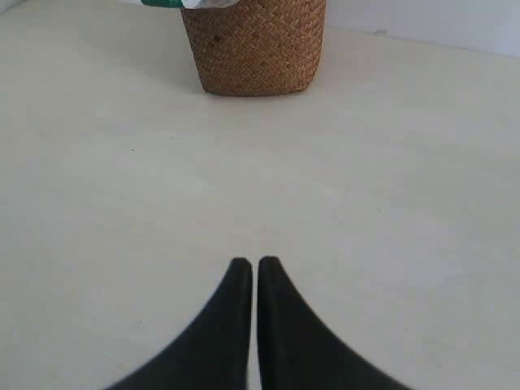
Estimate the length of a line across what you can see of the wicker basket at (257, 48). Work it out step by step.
Physical size ≈ 18.1 cm
Opposite edges: (192, 47), (320, 47)
Size in pixels = 320 - 192 = 128 px
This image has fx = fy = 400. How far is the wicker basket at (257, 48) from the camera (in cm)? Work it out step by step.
Distance from the camera = focal length · physical size / size in pixels = 400 · 18.1 / 128 = 56.6 cm
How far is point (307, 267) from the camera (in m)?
0.407
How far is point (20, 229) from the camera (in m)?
0.475
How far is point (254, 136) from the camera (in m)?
0.547
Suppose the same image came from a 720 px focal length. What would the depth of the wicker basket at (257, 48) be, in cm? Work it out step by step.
Distance from the camera = focal length · physical size / size in pixels = 720 · 18.1 / 128 = 101.8 cm
